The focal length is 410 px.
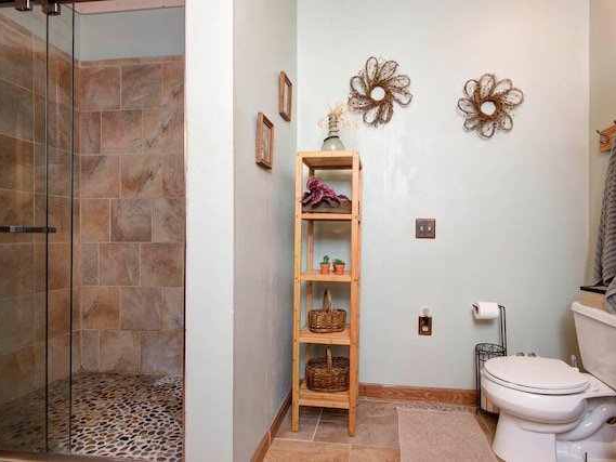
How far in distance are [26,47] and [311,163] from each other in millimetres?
1467

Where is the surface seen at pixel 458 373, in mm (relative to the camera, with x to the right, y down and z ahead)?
(886, 842, 2394)

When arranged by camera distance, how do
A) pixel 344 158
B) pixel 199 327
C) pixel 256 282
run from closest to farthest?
pixel 199 327, pixel 256 282, pixel 344 158

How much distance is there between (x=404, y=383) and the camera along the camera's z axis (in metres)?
2.44

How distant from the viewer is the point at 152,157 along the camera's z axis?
2777mm

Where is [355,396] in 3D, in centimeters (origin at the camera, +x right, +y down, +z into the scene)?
(24, 84, 206)

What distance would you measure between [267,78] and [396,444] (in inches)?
72.8

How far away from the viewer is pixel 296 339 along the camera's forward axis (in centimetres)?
205

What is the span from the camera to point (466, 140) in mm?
2387

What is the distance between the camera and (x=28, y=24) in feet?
6.04

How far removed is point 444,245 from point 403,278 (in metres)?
0.31

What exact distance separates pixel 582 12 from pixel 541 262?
1427 mm

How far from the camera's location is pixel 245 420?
5.21ft

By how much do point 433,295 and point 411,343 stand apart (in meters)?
0.31

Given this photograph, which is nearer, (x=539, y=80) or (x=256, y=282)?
(x=256, y=282)

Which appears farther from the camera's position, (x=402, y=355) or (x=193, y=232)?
(x=402, y=355)

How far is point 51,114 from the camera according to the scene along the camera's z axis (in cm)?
197

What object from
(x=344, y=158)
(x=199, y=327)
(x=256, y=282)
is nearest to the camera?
(x=199, y=327)

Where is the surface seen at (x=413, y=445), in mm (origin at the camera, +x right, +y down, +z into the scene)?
(495, 1011, 1915)

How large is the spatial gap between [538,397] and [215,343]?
4.39ft

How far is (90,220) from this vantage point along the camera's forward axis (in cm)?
283

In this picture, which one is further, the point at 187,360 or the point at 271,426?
the point at 271,426

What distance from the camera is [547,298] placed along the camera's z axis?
2.33 metres
